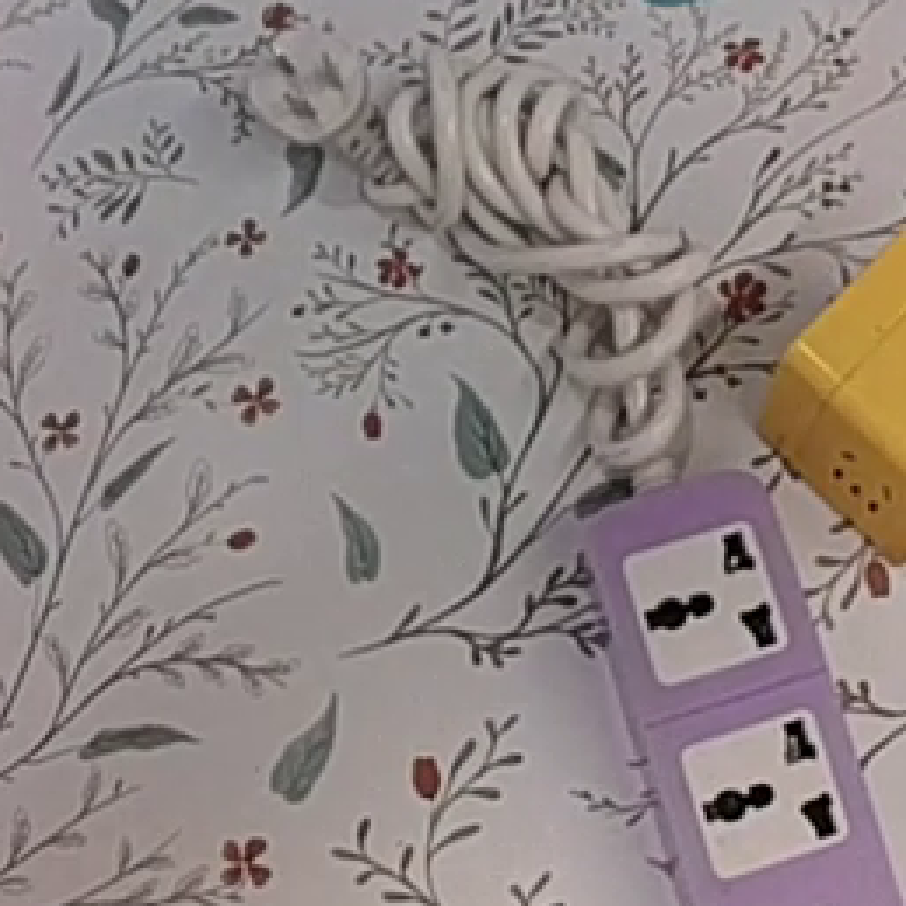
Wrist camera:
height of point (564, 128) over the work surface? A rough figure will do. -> It's 38mm up.
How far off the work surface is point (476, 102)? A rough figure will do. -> Its height is 39mm.
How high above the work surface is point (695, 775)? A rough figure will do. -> Its height is 31mm.
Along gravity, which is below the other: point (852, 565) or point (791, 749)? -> It's point (852, 565).
